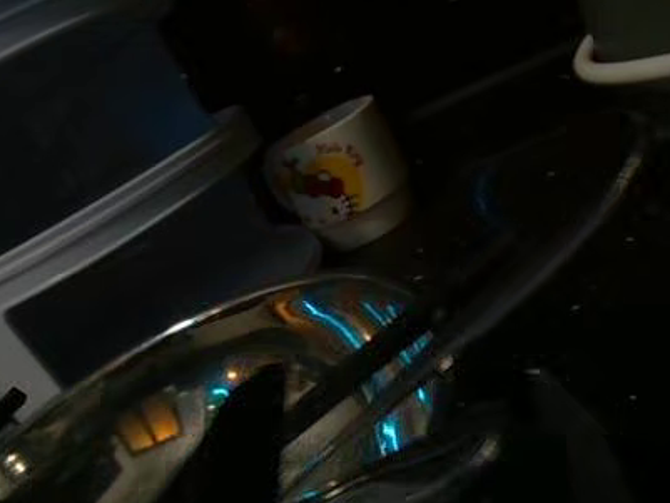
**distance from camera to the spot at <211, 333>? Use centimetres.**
21.1 centimetres

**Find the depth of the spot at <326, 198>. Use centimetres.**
45.2 centimetres

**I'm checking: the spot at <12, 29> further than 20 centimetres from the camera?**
yes

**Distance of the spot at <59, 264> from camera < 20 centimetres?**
no

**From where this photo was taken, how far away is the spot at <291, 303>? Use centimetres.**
20.6 centimetres

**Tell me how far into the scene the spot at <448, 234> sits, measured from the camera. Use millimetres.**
408 millimetres

